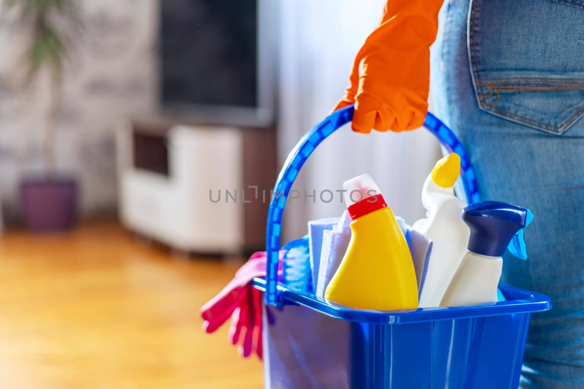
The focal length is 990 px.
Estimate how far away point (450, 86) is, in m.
1.212
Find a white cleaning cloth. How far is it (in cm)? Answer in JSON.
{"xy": [332, 251], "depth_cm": 111.9}
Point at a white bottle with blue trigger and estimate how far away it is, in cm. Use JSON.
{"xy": [484, 251], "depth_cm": 107.3}
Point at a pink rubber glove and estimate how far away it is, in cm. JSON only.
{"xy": [240, 307], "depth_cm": 125.5}
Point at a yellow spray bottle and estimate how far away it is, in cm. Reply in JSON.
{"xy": [373, 255], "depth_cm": 104.7}
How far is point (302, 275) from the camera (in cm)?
123.5
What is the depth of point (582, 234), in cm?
115.2
